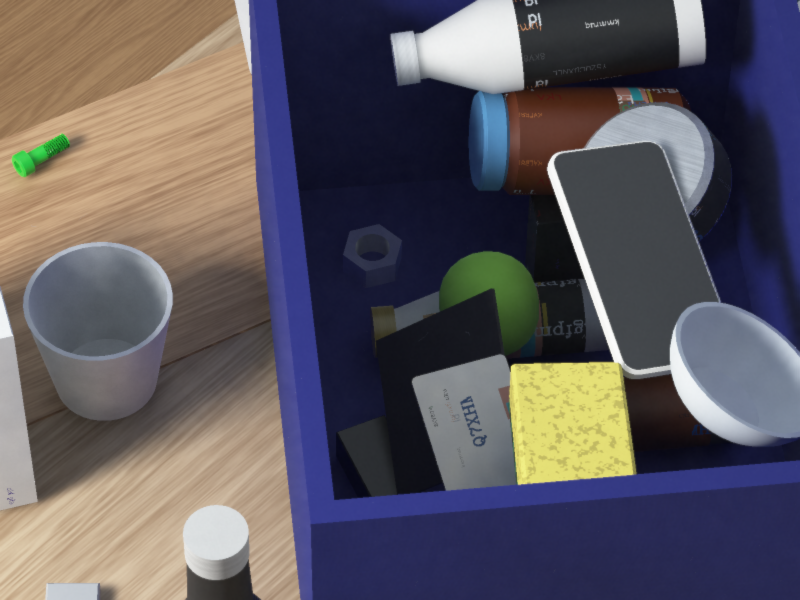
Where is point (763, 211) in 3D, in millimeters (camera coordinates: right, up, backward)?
(211, 51, -1862)

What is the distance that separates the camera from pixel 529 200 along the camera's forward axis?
189.4 centimetres

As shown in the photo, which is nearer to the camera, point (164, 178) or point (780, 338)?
point (780, 338)

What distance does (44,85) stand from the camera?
310.1 centimetres

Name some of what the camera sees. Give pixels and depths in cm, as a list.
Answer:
- bottle (551,43): 181.2 cm
- bolt (38,155): 198.1 cm

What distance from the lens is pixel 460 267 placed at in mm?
1823

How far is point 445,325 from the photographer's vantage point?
179.6 cm

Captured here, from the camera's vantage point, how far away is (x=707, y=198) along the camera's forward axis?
5.802ft

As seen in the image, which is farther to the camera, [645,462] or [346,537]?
[645,462]

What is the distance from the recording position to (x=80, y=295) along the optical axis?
1.88m

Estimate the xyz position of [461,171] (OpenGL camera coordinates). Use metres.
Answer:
(0.038, 0.079, -1.979)

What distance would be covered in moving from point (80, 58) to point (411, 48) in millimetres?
1342

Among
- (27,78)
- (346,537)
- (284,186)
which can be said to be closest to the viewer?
(346,537)

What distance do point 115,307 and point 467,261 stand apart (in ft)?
0.71

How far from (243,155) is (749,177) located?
1.050 ft

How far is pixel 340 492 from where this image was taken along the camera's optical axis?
6.041 ft

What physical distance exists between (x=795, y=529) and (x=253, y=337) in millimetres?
421

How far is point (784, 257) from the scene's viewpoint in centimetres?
181.1
